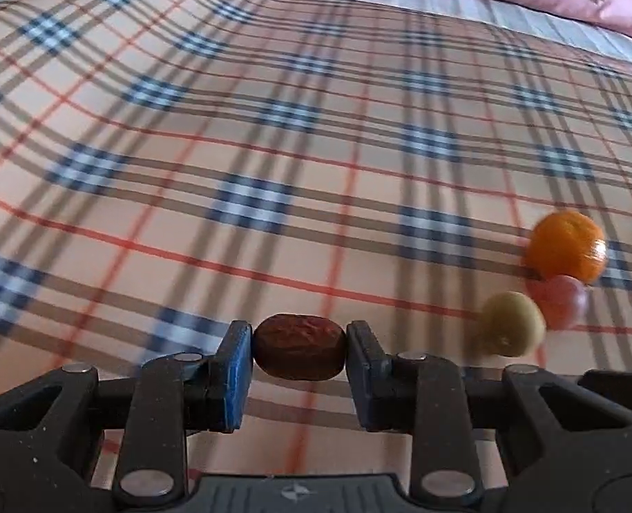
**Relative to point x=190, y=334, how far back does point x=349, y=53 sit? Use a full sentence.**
Along the optical axis, point x=349, y=53 lies beyond point x=190, y=334 by 23.7 cm.

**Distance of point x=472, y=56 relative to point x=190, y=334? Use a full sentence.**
The vector from point x=190, y=334 to point x=472, y=56 has a length of 38.7 cm.

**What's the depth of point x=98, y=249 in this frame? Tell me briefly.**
Measured from the camera, point x=98, y=249 is 23.2 cm away.

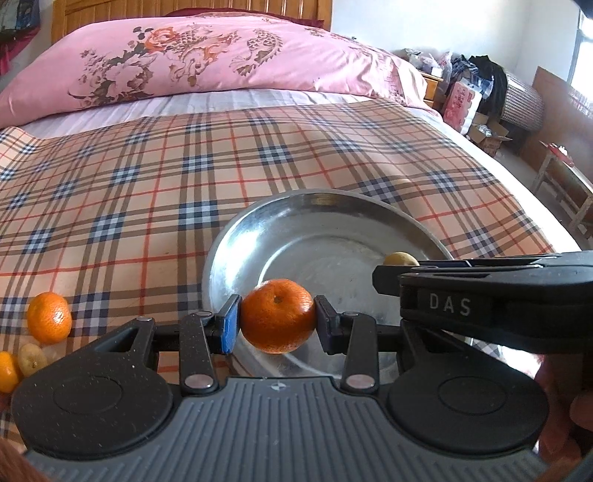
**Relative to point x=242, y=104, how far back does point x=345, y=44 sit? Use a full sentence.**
Along the optical axis, point x=345, y=44 lies beyond point x=242, y=104 by 25.4 cm.

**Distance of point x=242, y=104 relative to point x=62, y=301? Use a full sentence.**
The vector from point x=62, y=301 to point x=242, y=104 has a length of 52.5 cm.

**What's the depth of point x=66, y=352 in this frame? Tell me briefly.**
Measured from the camera, point x=66, y=352 is 14.7 cm away.

